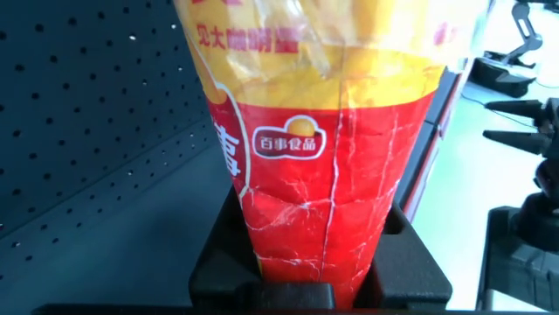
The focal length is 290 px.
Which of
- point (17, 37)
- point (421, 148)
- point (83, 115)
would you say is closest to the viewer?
point (17, 37)

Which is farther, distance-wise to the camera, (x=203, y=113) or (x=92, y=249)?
(x=203, y=113)

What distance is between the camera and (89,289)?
0.889 ft

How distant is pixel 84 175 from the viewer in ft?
0.957

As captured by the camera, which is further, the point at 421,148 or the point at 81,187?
the point at 421,148

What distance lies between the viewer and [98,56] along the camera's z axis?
0.258 metres

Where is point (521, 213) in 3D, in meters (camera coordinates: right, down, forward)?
(0.435, 0.095, 0.509)

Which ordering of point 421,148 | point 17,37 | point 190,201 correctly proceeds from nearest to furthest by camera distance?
point 17,37
point 190,201
point 421,148

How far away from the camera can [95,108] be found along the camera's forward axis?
0.275 metres

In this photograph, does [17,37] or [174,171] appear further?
[174,171]

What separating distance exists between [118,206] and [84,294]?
10.1 cm

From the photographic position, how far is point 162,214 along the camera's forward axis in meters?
0.344

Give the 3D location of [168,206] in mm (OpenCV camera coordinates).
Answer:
(-138, 56, 354)

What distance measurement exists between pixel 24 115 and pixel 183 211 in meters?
0.181

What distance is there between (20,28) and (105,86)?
0.246 feet

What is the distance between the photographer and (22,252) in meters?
0.267

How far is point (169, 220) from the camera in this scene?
0.339m

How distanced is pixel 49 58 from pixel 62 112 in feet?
0.154

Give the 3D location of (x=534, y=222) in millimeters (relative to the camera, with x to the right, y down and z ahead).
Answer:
(435, 105, 482)

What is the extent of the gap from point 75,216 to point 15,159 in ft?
0.283

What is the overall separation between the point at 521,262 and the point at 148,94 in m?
0.633

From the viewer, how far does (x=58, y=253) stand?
0.292 meters

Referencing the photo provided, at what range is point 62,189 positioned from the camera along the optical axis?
0.278 m
